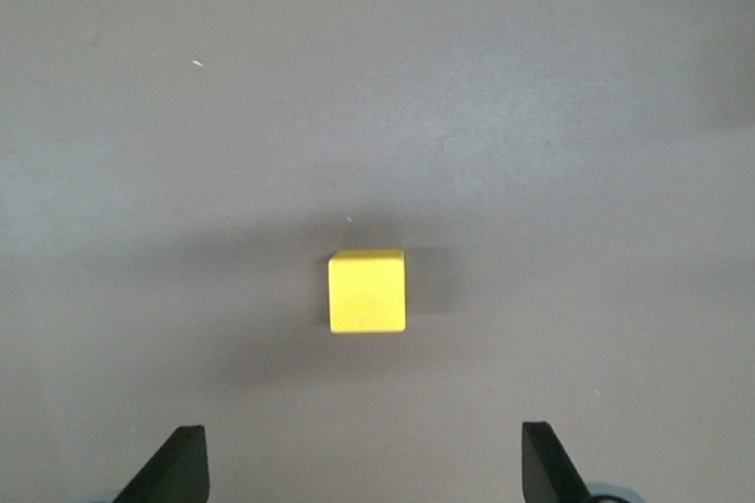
> What is the current distance between the fingertips and the block? Tell me briefly.
The distance separating the block from the fingertips is 7.5 inches.
